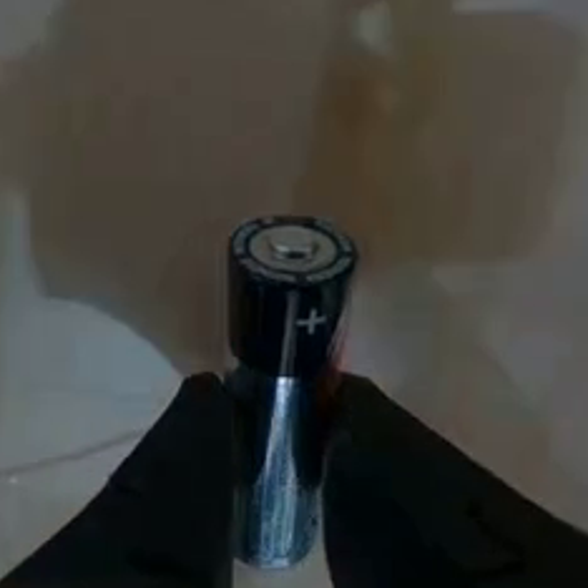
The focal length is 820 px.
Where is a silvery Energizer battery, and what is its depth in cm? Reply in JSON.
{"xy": [295, 257], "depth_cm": 9.0}
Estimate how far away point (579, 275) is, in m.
0.129
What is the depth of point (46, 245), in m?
0.115
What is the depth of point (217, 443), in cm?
8.3
